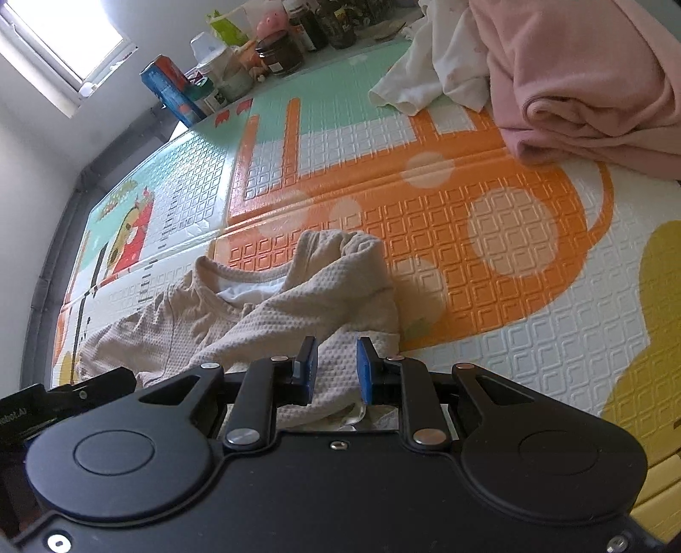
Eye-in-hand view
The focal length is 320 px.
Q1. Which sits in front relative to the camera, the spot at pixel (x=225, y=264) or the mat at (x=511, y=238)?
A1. the mat at (x=511, y=238)

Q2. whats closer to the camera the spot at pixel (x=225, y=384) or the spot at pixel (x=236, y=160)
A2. the spot at pixel (x=225, y=384)

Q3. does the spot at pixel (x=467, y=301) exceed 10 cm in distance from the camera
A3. yes

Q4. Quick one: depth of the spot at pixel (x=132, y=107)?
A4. approx. 110.1 cm

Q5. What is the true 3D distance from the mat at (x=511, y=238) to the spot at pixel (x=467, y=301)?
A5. approx. 5.7 cm

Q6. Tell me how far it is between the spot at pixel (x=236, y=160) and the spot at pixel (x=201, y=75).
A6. approx. 25.5 cm

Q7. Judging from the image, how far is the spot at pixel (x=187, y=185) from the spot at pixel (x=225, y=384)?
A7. approx. 42.1 cm

